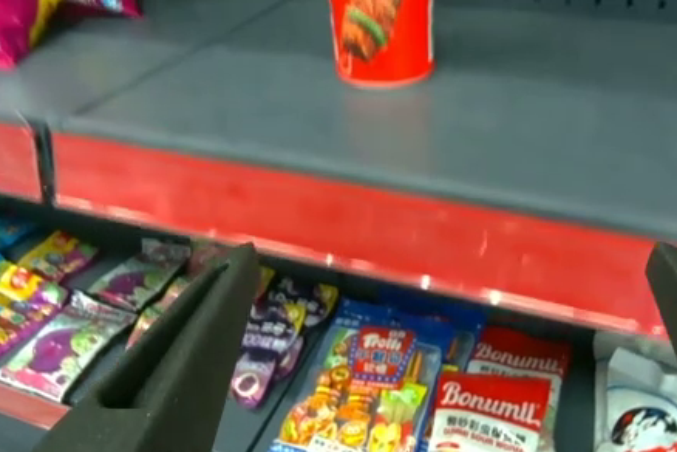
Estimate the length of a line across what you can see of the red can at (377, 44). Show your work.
Real size ≈ 5.9 cm
Edge pixels: (334, 44), (432, 44)
Apparent size = 432 − 334 = 98 px
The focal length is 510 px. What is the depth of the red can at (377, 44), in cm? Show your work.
Depth = focal length × real size / apparent size = 510 × 5.9 / 98 = 30.7 cm
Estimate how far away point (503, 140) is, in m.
0.26
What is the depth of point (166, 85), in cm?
32.3
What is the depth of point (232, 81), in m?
0.33
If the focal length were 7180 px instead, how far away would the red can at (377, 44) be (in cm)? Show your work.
Depth = focal length × real size / apparent size = 7180 × 5.9 / 98 = 432.3 cm
